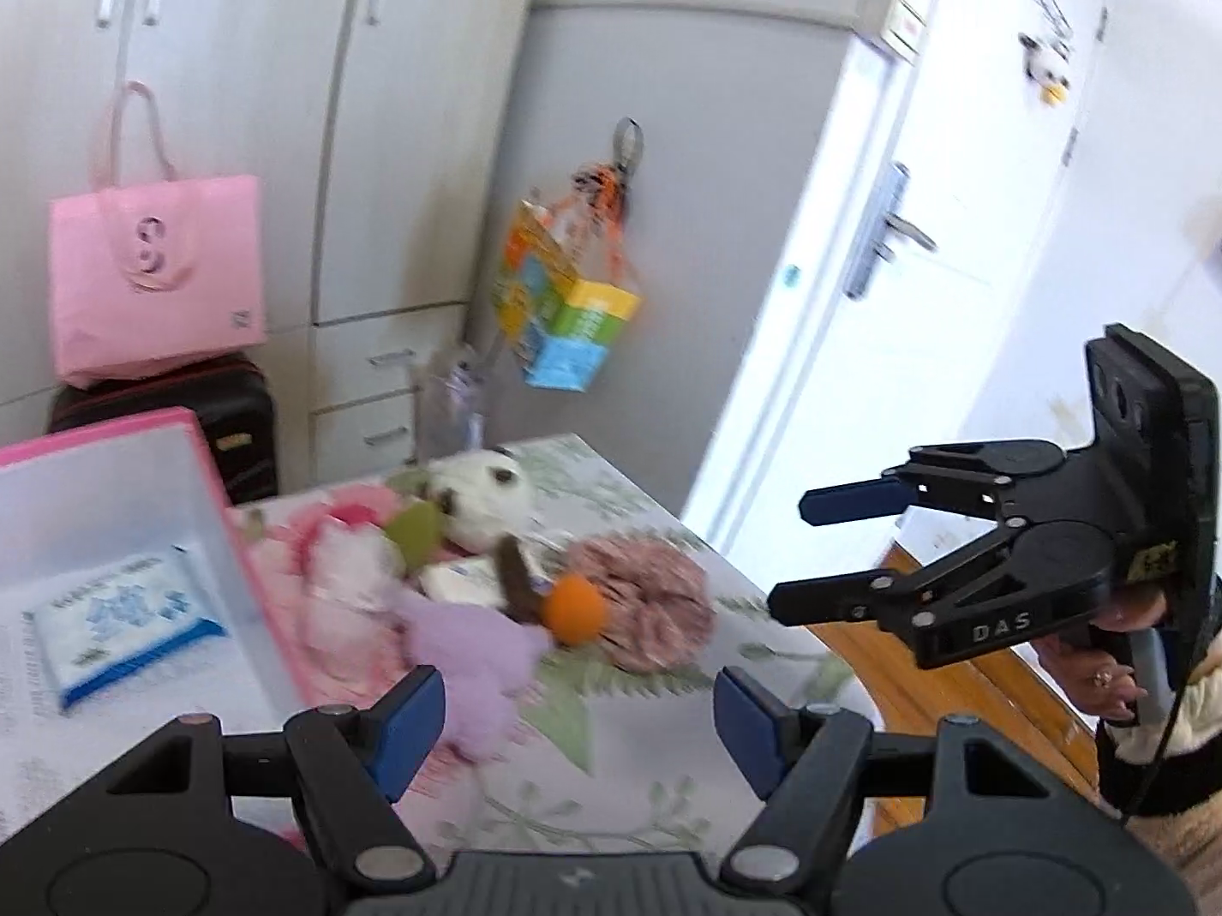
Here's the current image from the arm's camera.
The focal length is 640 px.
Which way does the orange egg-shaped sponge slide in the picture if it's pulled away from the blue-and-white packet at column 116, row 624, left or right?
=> right
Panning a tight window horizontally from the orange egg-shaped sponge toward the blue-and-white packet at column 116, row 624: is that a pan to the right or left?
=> left
